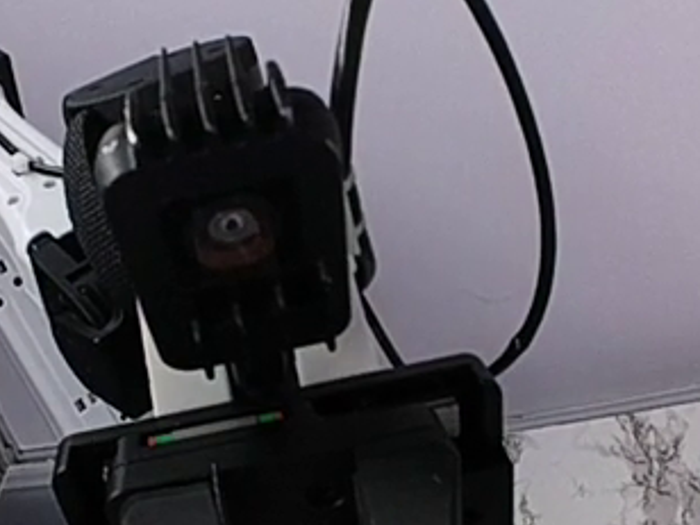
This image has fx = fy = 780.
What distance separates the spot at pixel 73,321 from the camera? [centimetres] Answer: 28.5
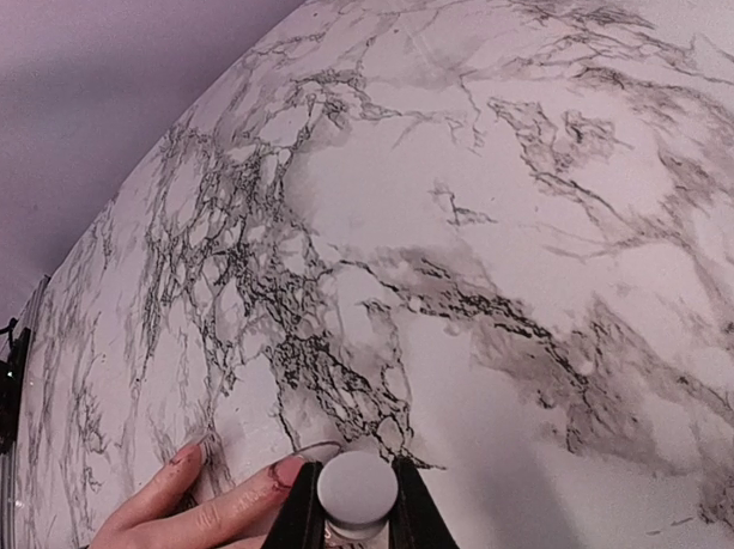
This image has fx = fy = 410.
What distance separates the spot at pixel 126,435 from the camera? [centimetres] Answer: 21.1
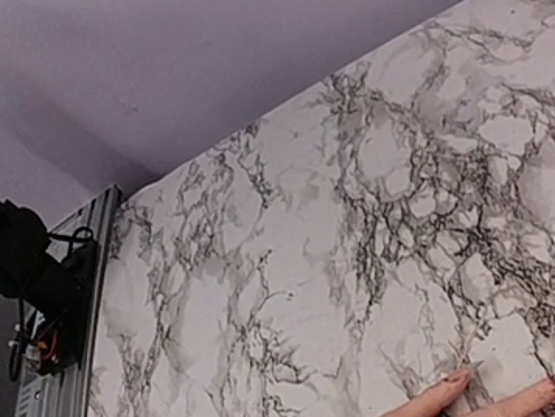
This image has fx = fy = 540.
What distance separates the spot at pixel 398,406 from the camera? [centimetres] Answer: 29.3
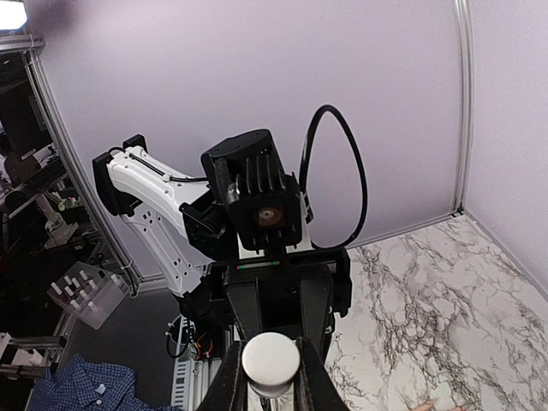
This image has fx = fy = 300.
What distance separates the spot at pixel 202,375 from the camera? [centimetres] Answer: 52.7
